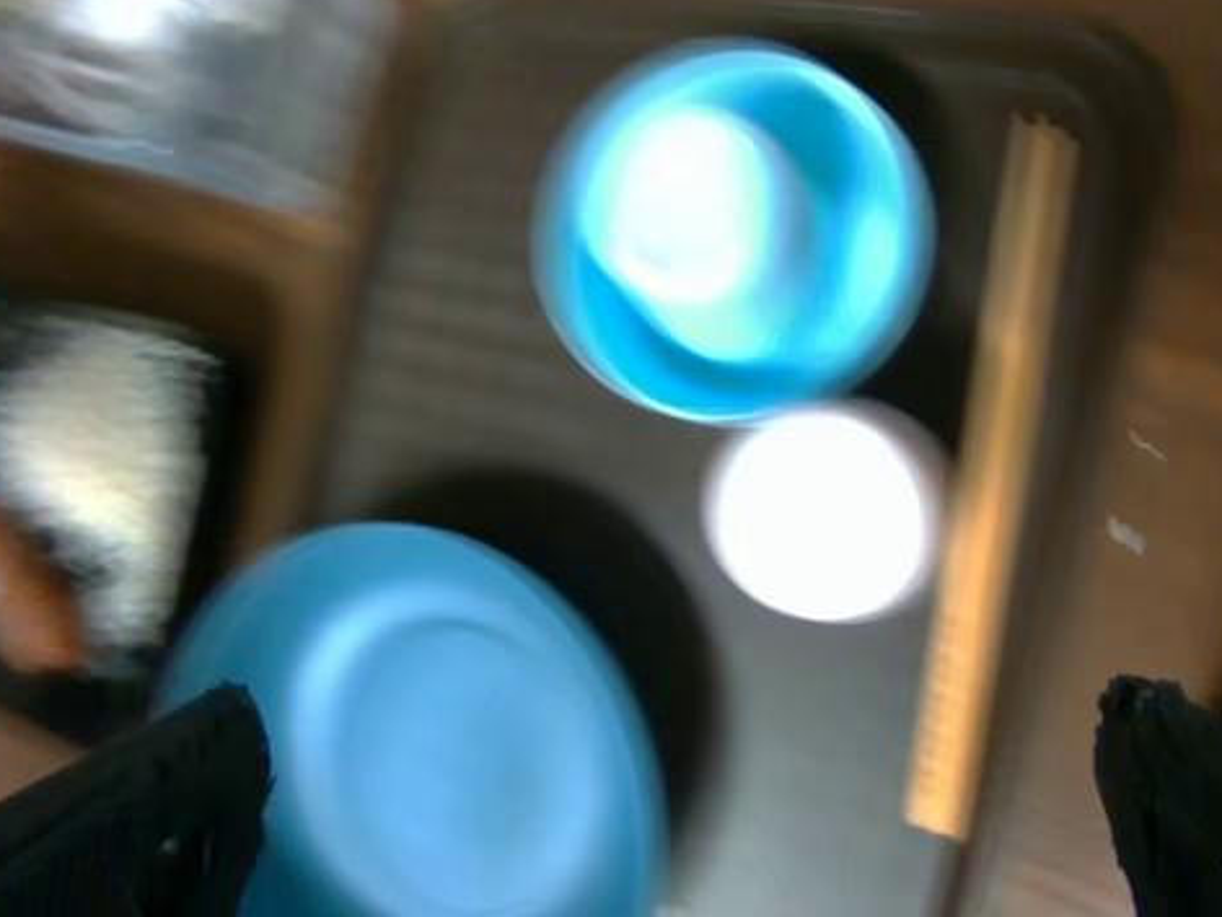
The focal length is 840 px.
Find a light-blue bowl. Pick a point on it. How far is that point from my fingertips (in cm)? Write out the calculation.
Where the fingertips would meet: pixel (661, 756), depth ≈ 9.5 cm
Light-blue bowl: pixel (754, 79), depth ≈ 26.5 cm
Ahead = object depth - fingertip depth = 26.5 - 9.5 = 17.0 cm
Right of the fingertips ≈ 2.9 cm
Down from the fingertips ≈ -15.1 cm
Distance = sqrt(ahead^2 + right^2 + down^2) = sqrt(17.0^2 + 2.9^2 + (-15.1)^2) = 22.9 cm
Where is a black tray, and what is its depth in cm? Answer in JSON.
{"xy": [490, 446], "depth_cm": 33.7}
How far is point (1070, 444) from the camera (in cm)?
27.5
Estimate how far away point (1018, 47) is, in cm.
28.3
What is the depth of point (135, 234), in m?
0.394
